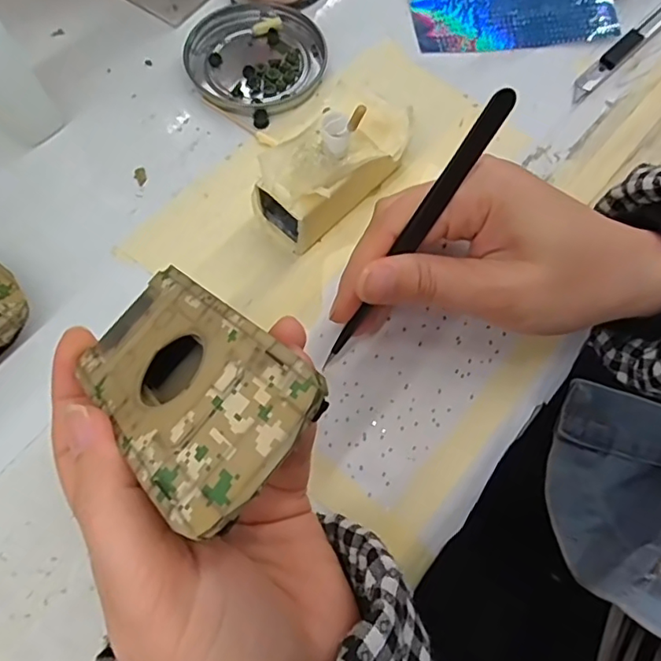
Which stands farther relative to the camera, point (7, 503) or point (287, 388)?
point (7, 503)

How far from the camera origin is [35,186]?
28.9cm

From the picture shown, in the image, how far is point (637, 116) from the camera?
311 mm

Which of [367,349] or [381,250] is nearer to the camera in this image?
[381,250]

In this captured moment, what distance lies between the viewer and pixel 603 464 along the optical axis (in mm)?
387

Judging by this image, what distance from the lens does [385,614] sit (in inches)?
6.03

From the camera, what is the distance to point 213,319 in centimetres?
16.7

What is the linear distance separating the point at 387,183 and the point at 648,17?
209 millimetres

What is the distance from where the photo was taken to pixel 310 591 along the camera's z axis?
0.586ft

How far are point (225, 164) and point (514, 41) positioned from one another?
19.4 centimetres

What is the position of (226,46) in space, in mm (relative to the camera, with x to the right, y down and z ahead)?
(-61, -168, 326)

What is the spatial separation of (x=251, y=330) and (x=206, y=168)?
172mm

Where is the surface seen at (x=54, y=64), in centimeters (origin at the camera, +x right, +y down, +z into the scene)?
(-15.9, -15.4, 32.0)

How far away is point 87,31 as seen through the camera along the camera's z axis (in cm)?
33.2

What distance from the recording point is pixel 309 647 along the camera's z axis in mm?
165

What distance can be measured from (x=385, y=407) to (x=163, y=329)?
11.1 cm

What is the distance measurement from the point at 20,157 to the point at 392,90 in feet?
0.679

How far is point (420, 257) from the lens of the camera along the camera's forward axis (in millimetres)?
214

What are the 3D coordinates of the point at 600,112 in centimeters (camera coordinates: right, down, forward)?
(15.5, -12.5, 31.8)

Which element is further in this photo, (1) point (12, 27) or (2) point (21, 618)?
(1) point (12, 27)

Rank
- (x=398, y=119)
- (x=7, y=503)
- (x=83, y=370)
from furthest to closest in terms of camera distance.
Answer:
(x=398, y=119) > (x=7, y=503) > (x=83, y=370)

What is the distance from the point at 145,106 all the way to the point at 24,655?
0.875 feet

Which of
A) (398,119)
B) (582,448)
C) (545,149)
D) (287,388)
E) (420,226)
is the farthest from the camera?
(582,448)
